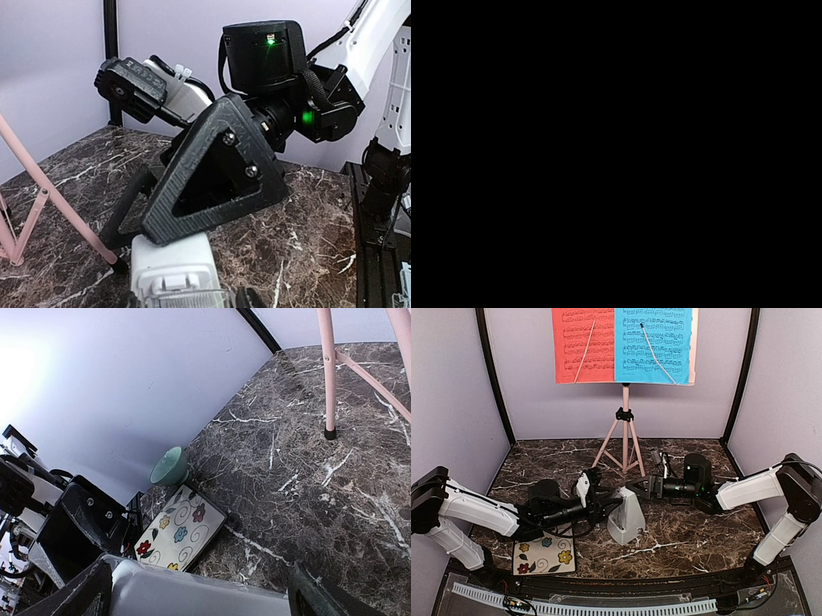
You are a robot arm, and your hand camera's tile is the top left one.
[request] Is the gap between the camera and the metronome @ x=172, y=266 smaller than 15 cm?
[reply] Yes.
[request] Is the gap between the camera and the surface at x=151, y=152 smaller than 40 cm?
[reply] No.
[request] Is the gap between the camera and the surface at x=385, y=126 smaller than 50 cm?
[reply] Yes.
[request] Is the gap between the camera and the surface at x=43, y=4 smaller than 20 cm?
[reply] No.
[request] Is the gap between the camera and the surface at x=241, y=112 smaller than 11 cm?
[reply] No.
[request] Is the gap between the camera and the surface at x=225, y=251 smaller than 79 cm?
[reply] Yes.
